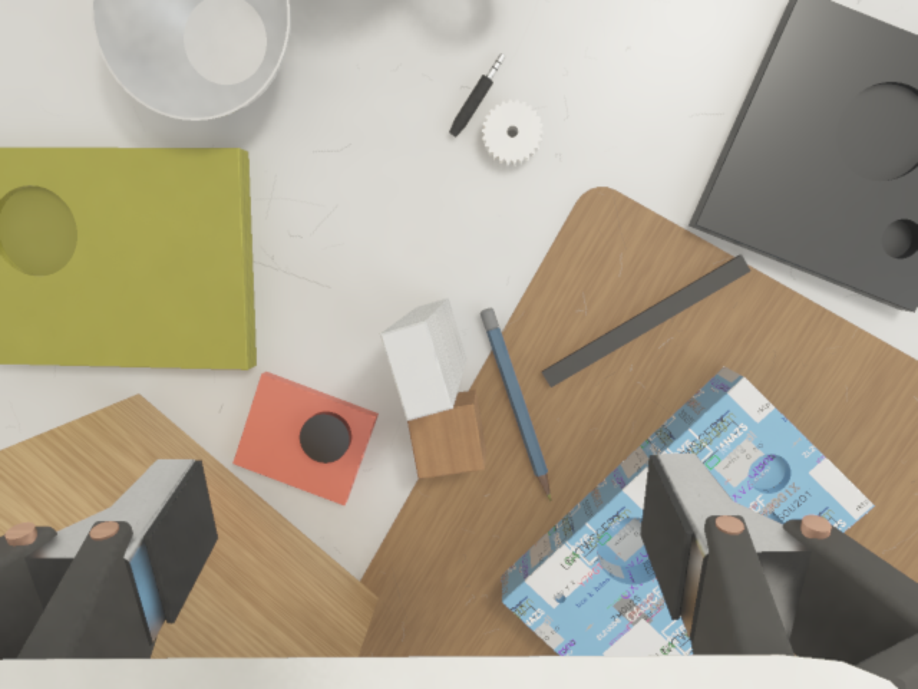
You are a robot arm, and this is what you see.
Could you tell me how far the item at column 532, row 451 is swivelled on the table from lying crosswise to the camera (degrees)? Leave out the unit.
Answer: 71
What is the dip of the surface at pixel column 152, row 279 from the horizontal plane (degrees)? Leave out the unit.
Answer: 0
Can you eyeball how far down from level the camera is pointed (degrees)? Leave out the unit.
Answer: 80
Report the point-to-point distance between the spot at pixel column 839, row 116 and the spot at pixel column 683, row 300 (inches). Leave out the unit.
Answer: 4.5
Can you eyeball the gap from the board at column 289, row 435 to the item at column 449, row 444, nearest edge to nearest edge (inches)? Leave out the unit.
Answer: 0.9
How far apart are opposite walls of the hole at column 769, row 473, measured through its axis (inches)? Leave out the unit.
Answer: 0.8
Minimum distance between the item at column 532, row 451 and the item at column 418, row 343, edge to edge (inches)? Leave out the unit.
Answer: 0.6
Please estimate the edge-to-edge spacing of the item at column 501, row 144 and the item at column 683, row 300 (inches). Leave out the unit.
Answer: 3.9
